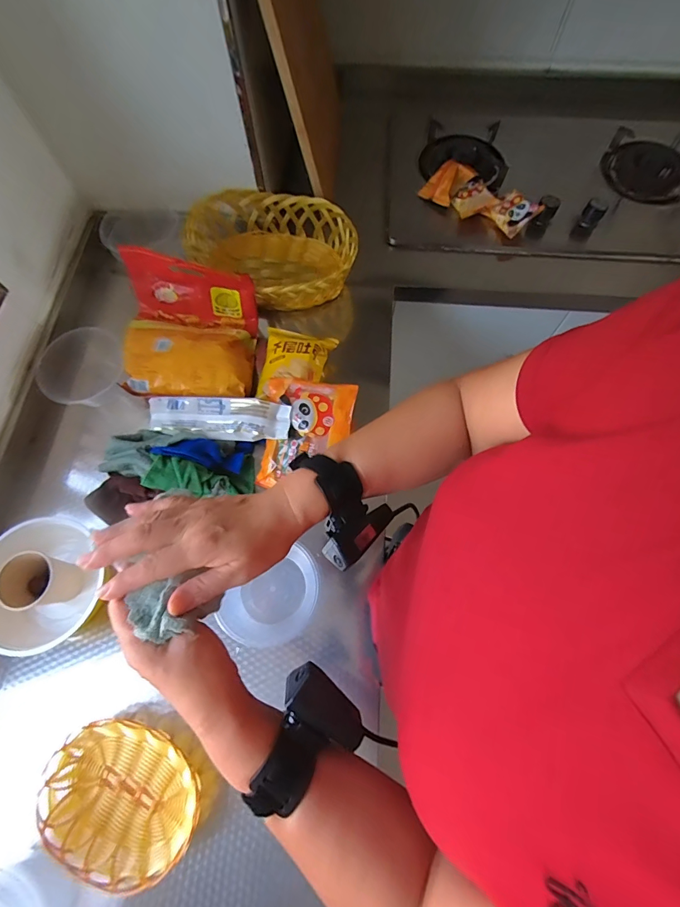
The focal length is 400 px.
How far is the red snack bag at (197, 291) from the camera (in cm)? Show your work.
Edges: (119, 246), (255, 337)
Actual size ≈ 27.4 cm
Apparent size = sqrt((255 - 119)^2 + (337 - 246)^2) = 164 px
Depth = focal length * actual size / apparent size = 400 * 27.4 / 164 = 66.8 cm
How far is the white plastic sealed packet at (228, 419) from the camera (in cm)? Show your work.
Edges: (149, 417), (291, 421)
Actual size ≈ 22.0 cm
Apparent size = sqrt((291 - 149)^2 + (421 - 417)^2) = 142 px
Depth = focal length * actual size / apparent size = 400 * 22.0 / 142 = 62.0 cm
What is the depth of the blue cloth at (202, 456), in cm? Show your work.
Edges: (149, 448), (249, 456)
Actual size ≈ 15.4 cm
Apparent size = sqrt((249 - 149)^2 + (456 - 448)^2) = 100 px
Depth = focal length * actual size / apparent size = 400 * 15.4 / 100 = 61.6 cm
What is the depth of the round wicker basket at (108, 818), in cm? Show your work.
Edges: (120, 718), (120, 896)
Actual size ≈ 21.4 cm
Apparent size = 896 - 718 = 178 px
Depth = focal length * actual size / apparent size = 400 * 21.4 / 178 = 48.1 cm
